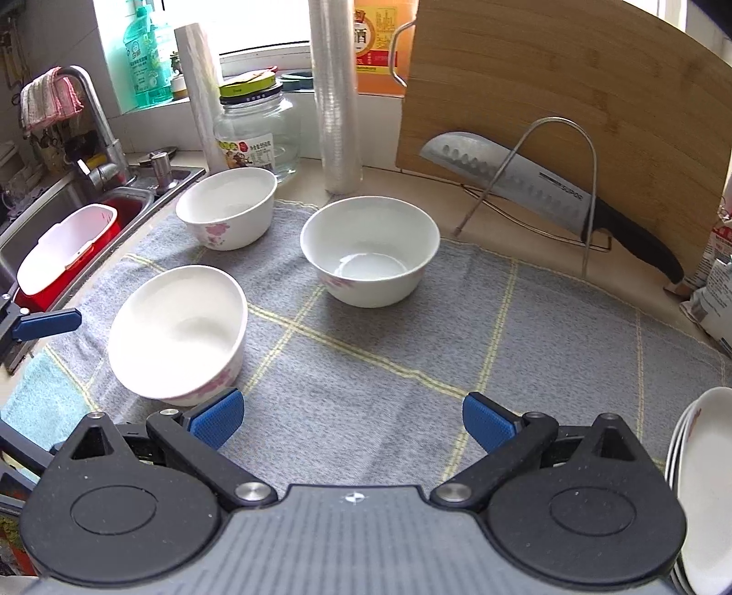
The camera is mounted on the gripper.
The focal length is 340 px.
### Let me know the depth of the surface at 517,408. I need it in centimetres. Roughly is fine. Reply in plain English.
The depth of the surface at 517,408 is 22 cm.

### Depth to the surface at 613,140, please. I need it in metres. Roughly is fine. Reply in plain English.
Along the camera's viewing axis, the surface at 613,140 is 0.21 m out.

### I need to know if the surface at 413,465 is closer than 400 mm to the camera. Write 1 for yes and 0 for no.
1

